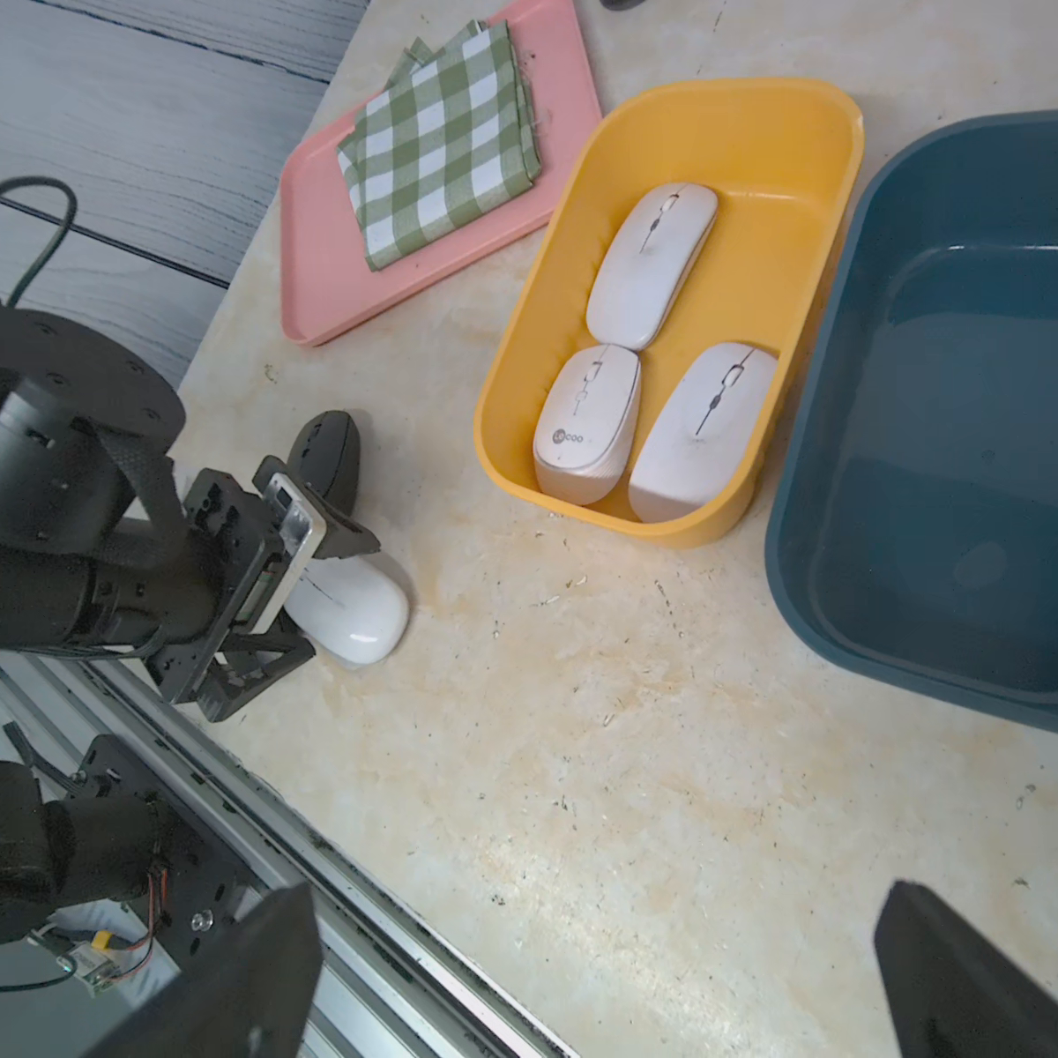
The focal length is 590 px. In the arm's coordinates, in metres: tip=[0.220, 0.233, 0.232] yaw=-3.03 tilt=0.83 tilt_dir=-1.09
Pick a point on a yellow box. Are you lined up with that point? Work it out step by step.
Yellow box: pixel (764, 137)
Spot straight below the gripper: (771, 799)
Offset right in the picture ~ 0.025 m
Offset up in the picture ~ 0.334 m
Picture right, in the arm's axes = (cos(yaw), sin(yaw)) = (cos(-3.03), sin(-3.03)) = (-0.994, -0.111)
Picture up, in the arm's axes = (-sin(yaw), cos(yaw)) = (0.111, -0.994)
Move = offset right * picture right + offset up * picture up = 0.025 * (-0.994, -0.111) + 0.334 * (0.111, -0.994) = (0.012, -0.335) m
New position = tip + move = (0.220, 0.233) + (0.012, -0.335) = (0.232, -0.102) m
Distance to move = sqrt(0.012**2 + (-0.335)**2) = 0.335 m
Lined up (within 0.02 m)? 0.335 >= 0.02, so no
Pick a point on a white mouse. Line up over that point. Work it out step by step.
White mouse: pixel (646, 262)
Spot straight below the gripper: (771, 799)
Offset right in the picture ~ -0.048 m
Offset up in the picture ~ 0.280 m
Picture right, in the arm's axes = (cos(yaw), sin(yaw)) = (cos(-3.03), sin(-3.03)) = (-0.994, -0.111)
Picture up, in the arm's axes = (-sin(yaw), cos(yaw)) = (0.111, -0.994)
Move = offset right * picture right + offset up * picture up = -0.048 * (-0.994, -0.111) + 0.280 * (0.111, -0.994) = (0.079, -0.273) m
New position = tip + move = (0.220, 0.233) + (0.079, -0.273) = (0.299, -0.040) m
Distance to move = sqrt(0.079**2 + (-0.273)**2) = 0.284 m
Lined up to begin with (within 0.02 m)? 0.284 >= 0.02, so no
